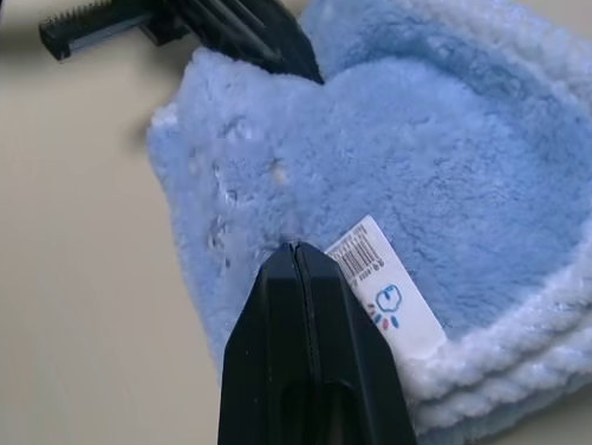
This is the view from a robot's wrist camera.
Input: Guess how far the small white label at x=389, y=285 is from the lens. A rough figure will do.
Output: 0.12 m.
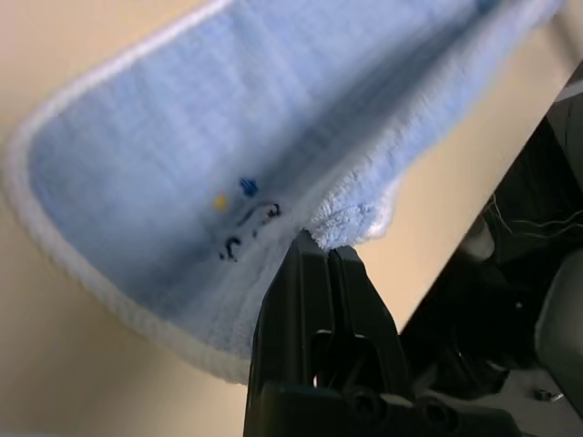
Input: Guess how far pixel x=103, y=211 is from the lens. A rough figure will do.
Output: 0.16 m.
